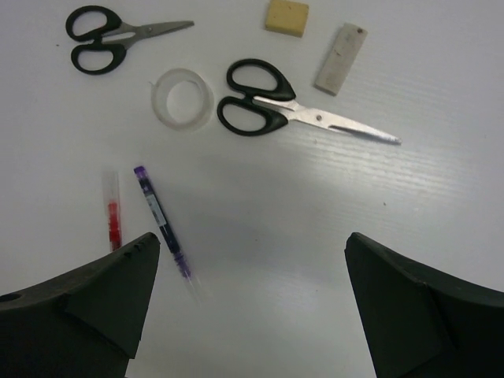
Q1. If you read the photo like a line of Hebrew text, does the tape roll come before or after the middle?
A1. after

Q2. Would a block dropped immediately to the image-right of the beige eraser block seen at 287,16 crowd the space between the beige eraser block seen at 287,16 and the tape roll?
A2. no

